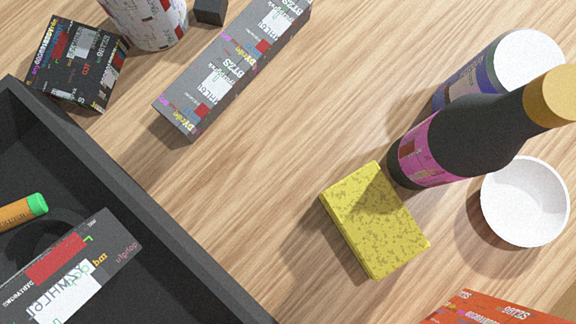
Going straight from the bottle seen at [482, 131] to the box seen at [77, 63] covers 14.6 in.
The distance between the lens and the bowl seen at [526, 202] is 17.0 in.
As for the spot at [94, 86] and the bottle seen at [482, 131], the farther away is the spot at [94, 86].
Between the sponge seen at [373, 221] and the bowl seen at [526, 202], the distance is 6.7 in.
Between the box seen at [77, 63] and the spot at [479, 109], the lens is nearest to the spot at [479, 109].
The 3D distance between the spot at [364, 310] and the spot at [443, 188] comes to 5.9 in.
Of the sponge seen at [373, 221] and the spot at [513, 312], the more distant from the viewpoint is the sponge seen at [373, 221].
